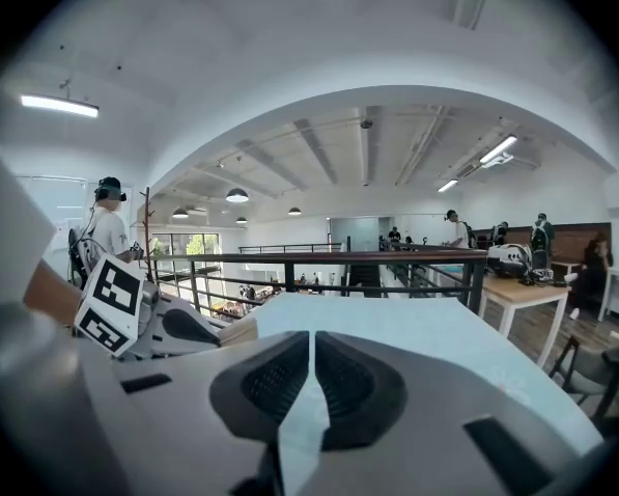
The actual distance between pixel x=241, y=114 and pixel x=414, y=320 is close to one thousand nine hundred eighty-three millimetres.
The depth at pixel x=414, y=320 is five hundred twenty-three millimetres.
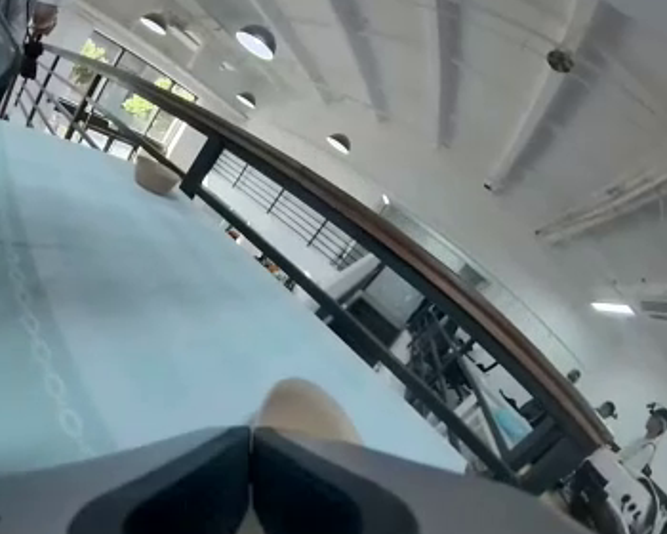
The actual distance between pixel x=71, y=370 and pixel x=475, y=309 is close to six hundred seventy-three millimetres.
The depth at pixel x=424, y=82 is four thousand four hundred eighty-six millimetres.
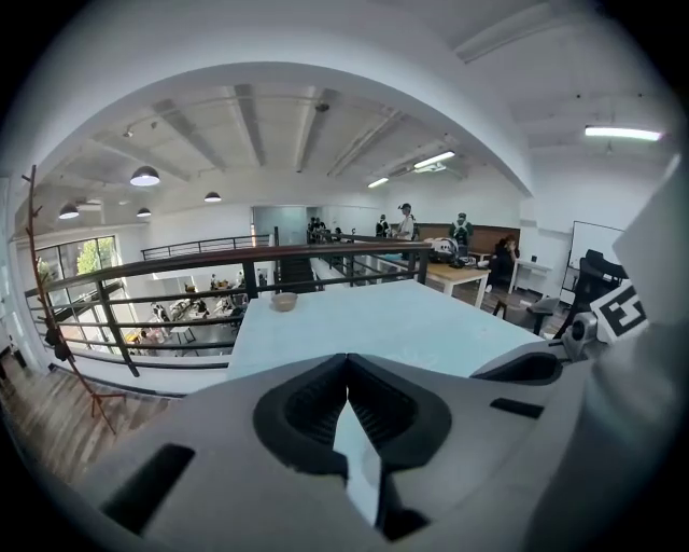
The actual distance between pixel x=415, y=339 and pixel x=455, y=205 is close to five thousand three hundred forty-five millimetres.
The depth at pixel x=368, y=229 is six thousand one hundred six millimetres.
